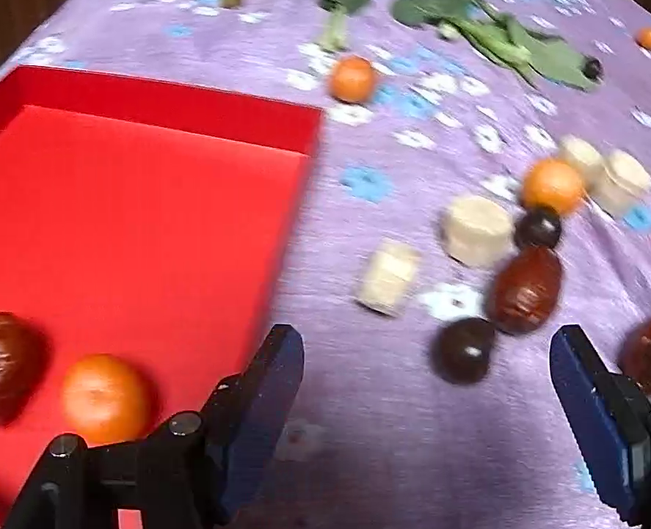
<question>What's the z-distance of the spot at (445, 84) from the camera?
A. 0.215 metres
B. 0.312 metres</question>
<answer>B. 0.312 metres</answer>
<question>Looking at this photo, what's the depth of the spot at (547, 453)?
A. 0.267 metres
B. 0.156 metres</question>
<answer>B. 0.156 metres</answer>
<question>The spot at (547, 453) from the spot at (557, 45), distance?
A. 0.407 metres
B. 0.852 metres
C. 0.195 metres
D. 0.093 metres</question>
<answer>A. 0.407 metres</answer>
